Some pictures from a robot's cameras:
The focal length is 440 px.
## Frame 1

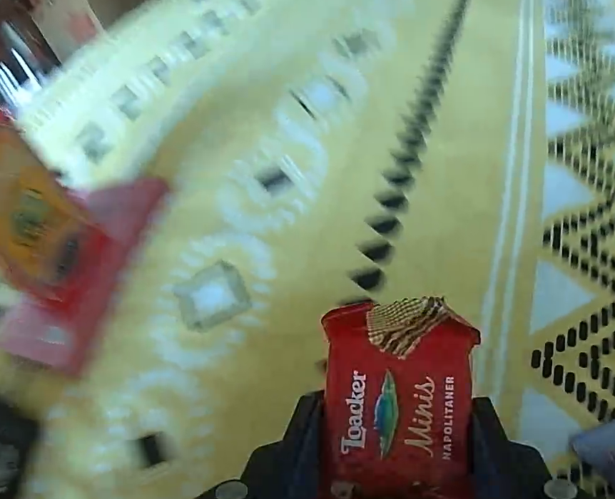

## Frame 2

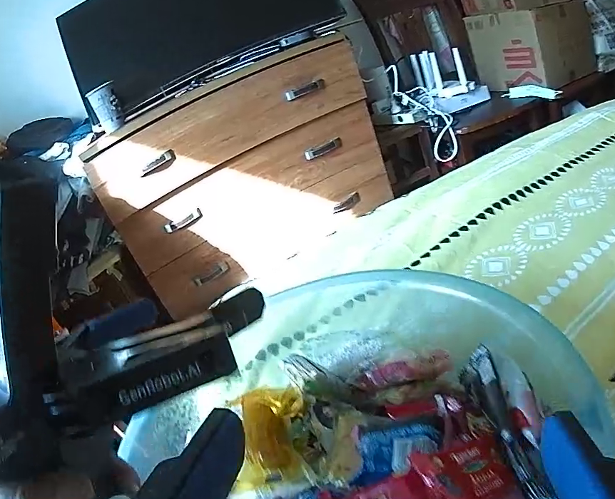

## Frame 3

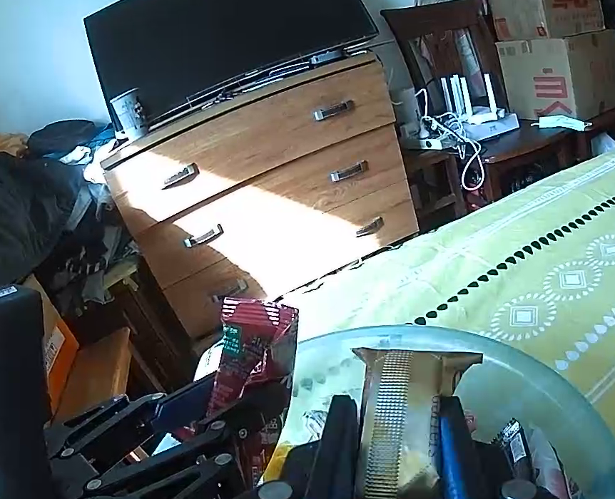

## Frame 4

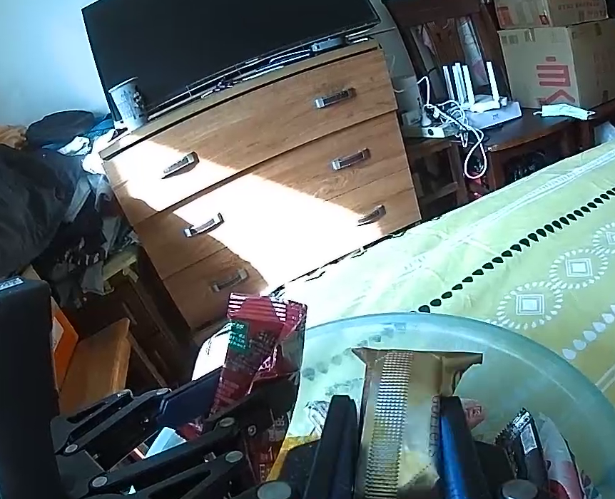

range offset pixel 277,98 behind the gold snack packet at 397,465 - 95.8 cm
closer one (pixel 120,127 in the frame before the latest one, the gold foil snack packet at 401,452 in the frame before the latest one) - The gold foil snack packet at 401,452 in the frame before the latest one
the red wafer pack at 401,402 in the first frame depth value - 10.6 cm
